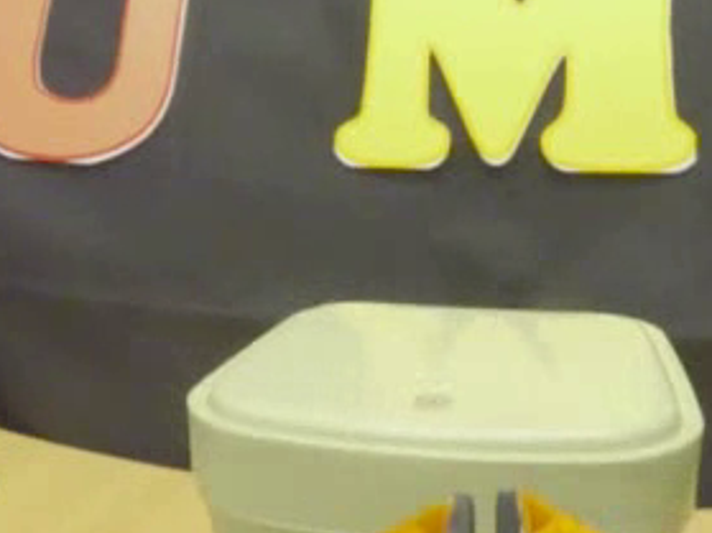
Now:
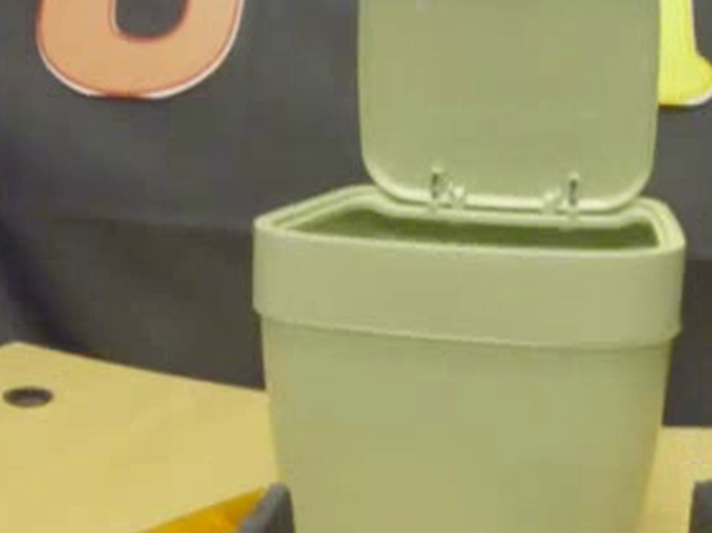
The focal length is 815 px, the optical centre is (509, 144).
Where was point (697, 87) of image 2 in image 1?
[678, 154]
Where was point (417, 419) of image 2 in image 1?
out of view
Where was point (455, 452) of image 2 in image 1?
out of view
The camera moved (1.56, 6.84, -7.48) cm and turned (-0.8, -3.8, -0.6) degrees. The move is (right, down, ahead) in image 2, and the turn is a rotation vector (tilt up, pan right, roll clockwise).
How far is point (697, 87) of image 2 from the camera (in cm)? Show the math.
In image 1: (678, 154)
Lens distortion: too large to triangulate
Depth: about 83.7 cm
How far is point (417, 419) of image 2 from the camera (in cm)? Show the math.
In image 1: out of view, so can't triangulate
Depth: about 35.8 cm
